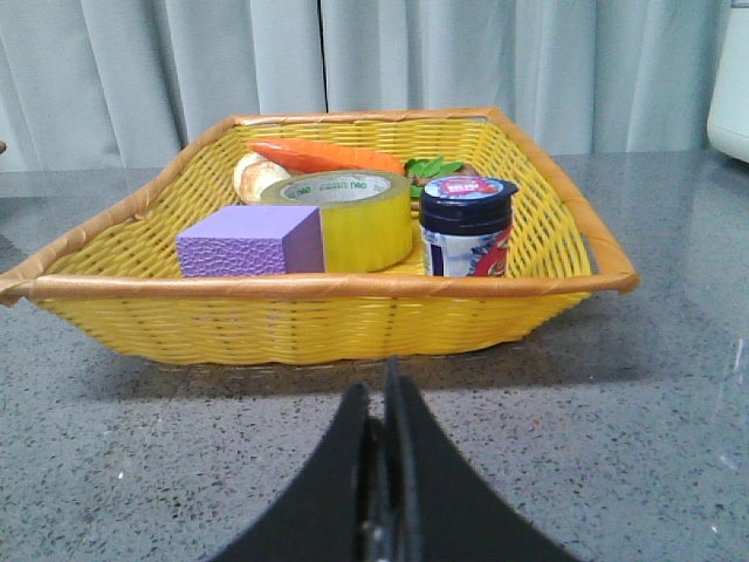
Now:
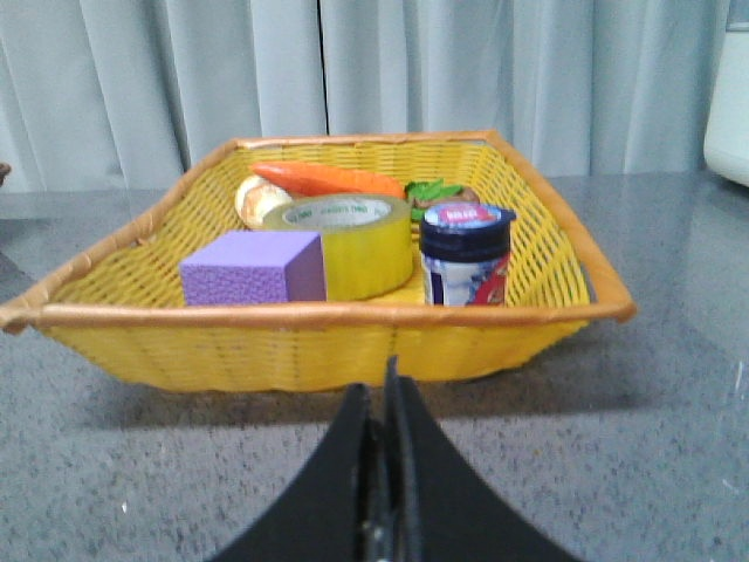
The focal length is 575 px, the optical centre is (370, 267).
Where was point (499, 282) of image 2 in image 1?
[499, 255]
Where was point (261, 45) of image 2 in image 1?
[259, 21]
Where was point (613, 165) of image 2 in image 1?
[615, 145]
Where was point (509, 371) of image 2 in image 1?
[510, 344]
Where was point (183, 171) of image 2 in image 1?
[180, 150]
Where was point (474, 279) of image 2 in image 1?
[475, 251]
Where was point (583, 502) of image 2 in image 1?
[583, 471]
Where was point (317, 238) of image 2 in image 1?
[316, 211]
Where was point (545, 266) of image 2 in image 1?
[547, 239]
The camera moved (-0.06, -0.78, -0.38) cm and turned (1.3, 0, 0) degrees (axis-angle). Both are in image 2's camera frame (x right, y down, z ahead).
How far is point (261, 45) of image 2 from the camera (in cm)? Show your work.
Match in image 1: (259, 21)
Lens distortion: small
Corrected for the turn = (259, 21) rotated by (-1.3, 0, 0) degrees = (260, 36)
Parallax in y = 36 − 45 = -9 px, too small to triangulate
Depth by eye ≈ 70.5 cm
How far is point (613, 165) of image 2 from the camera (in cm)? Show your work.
Match in image 1: (615, 145)
Lens distortion: small
Corrected for the turn = (615, 145) rotated by (-1.3, 0, 0) degrees = (614, 159)
Parallax in y = 159 − 165 = -6 px, too small to triangulate
Depth by eye ≈ 74.2 cm
